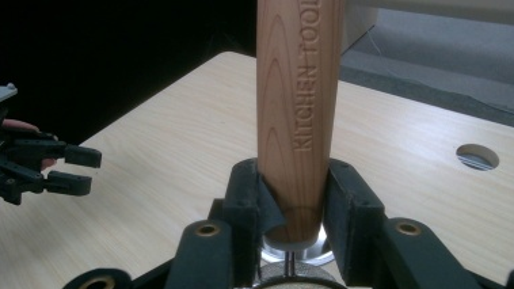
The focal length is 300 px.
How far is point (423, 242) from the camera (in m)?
0.07
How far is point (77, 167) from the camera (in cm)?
47.6
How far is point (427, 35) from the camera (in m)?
2.09
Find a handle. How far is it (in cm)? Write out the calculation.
Pixel: (299, 102)
Endpoints: (258, 125), (332, 125)
Apparent size = 332 - 258 = 74 px
Actual size ≈ 2.2 cm
Depth = focal length * actual size / apparent size = 300 * 2.2 / 74 = 8.9 cm
